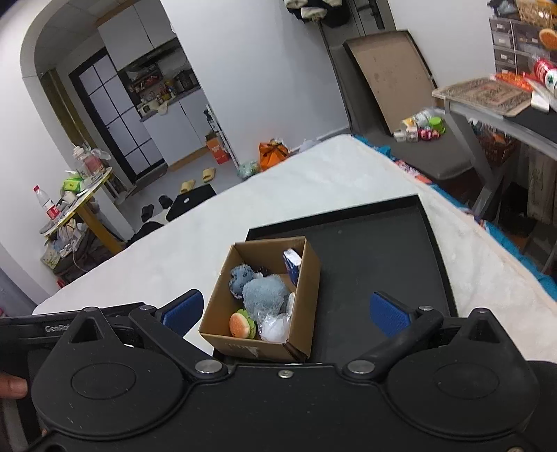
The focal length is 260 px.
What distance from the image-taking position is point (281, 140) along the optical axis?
1598 millimetres

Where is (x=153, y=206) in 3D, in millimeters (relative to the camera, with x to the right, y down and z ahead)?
(-1174, -214, 2119)

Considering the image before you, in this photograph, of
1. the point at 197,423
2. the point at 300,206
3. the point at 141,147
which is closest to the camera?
the point at 197,423

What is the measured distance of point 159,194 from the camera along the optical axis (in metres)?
2.35

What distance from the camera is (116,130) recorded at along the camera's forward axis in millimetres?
2545

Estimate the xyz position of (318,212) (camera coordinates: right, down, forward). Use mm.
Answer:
(79, -43, 615)

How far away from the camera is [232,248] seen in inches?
18.36

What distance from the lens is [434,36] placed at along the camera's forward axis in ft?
2.08

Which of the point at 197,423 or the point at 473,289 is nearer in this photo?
the point at 197,423

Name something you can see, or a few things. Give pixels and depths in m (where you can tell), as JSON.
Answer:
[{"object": "grey plush animal", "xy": [264, 293], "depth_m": 0.388}, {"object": "orange burger plush", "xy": [240, 324], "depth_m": 0.391}, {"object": "blue tissue pack", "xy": [292, 264], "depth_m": 0.417}, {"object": "black tray", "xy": [376, 257], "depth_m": 0.455}, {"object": "clear plastic bag", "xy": [276, 327]}, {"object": "cardboard box", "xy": [310, 278], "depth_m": 0.398}]

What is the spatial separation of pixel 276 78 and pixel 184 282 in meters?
1.40

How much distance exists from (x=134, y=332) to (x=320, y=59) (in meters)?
1.82

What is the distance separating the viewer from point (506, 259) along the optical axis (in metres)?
0.33

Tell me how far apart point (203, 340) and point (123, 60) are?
114.05 inches

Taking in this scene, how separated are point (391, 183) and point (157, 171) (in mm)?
2982

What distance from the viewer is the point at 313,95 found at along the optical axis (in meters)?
1.59

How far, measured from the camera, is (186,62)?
233.6 cm

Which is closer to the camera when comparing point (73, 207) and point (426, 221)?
point (426, 221)
